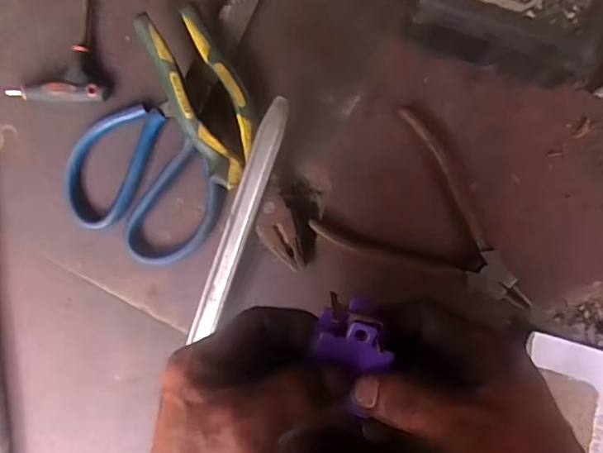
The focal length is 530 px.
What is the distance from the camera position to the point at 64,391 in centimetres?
42.3

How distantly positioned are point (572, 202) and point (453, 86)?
113mm

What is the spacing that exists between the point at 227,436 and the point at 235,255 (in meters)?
0.17

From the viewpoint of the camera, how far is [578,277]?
0.36 meters

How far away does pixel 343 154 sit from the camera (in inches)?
15.09

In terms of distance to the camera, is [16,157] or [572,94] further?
[16,157]

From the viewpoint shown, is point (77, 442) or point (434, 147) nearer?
point (434, 147)

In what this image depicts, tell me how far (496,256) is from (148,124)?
0.871 ft

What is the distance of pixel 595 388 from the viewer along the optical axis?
361 millimetres

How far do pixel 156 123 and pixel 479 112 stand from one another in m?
0.23

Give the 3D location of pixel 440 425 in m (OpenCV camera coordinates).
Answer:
(0.061, 0.087, 0.232)

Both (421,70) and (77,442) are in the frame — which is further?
(77,442)

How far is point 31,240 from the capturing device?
41.7cm

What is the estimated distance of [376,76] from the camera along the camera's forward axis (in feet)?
1.24

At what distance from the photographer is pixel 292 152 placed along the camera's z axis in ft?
1.28

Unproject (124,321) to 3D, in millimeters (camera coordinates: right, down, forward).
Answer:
(-138, 74, 414)

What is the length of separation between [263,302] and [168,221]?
0.10 metres

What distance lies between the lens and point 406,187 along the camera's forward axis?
1.223ft

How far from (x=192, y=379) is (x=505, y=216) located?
0.24 meters

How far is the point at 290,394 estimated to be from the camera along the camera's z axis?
0.783 ft

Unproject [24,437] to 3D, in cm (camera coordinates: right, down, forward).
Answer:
(-22.2, 16.9, 42.7)
